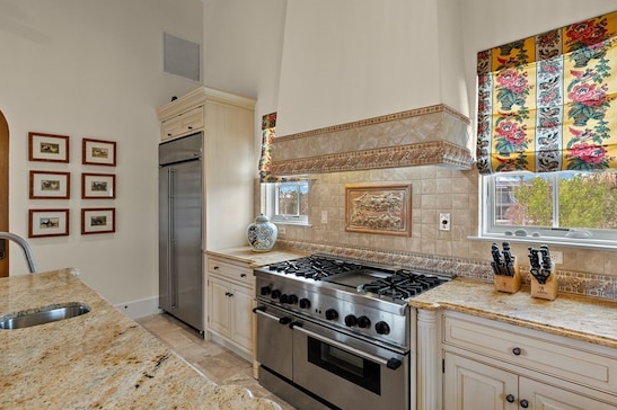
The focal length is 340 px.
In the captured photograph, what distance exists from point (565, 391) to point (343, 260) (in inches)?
62.8

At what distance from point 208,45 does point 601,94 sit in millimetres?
4156

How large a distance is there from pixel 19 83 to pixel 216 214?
7.37 ft

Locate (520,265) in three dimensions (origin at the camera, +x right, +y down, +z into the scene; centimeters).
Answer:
(127, 36, 211)

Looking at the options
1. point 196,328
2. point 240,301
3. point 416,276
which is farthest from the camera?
point 196,328

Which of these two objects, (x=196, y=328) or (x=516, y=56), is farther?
(x=196, y=328)

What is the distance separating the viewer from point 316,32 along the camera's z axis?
2.54 m

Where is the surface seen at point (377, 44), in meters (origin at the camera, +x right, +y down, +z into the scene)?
(0.44, -1.03, 2.19)

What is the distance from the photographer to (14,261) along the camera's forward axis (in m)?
3.11

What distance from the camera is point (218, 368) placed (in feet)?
9.44

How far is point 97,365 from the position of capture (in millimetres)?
979

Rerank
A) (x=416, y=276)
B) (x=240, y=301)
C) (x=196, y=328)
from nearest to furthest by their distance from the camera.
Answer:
1. (x=416, y=276)
2. (x=240, y=301)
3. (x=196, y=328)

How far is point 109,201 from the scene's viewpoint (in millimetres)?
3712

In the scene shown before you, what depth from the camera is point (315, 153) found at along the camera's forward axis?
2555mm

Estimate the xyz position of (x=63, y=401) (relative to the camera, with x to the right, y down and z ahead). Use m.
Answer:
(-0.59, 0.48, 0.80)

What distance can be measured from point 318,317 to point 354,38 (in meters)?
1.87

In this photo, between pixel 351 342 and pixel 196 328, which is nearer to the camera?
pixel 351 342

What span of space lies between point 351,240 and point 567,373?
65.5 inches

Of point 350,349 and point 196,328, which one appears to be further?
point 196,328

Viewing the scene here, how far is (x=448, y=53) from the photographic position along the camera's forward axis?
207cm

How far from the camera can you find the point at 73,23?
344cm

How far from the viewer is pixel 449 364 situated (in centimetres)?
177

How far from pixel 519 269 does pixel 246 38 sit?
3478mm
